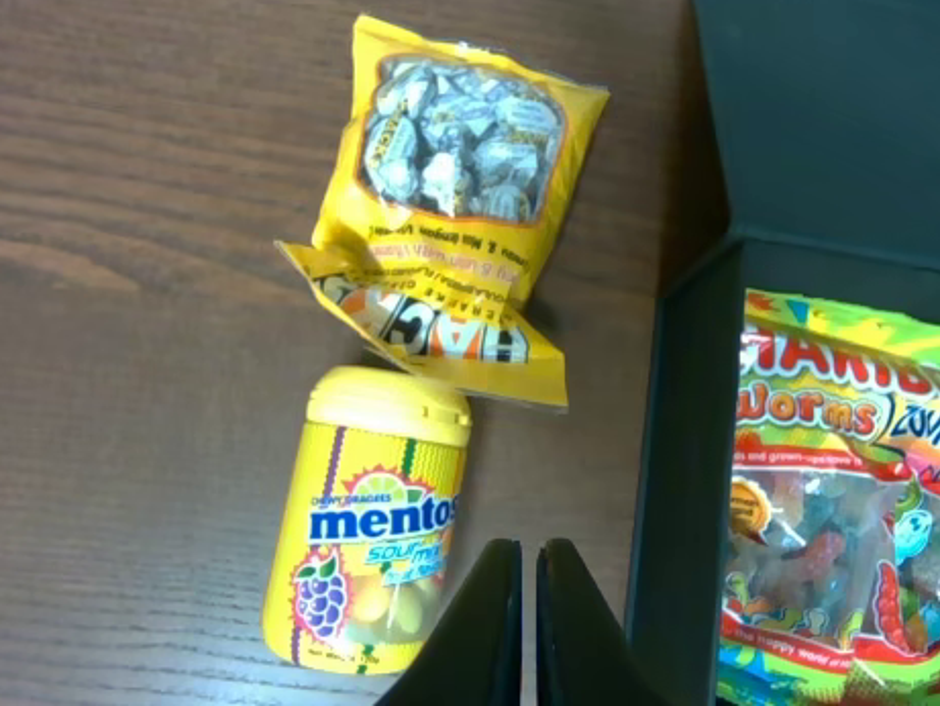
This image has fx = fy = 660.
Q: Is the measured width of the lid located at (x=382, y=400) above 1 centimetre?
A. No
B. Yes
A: B.
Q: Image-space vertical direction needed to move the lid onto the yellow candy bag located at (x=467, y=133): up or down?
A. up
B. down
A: A.
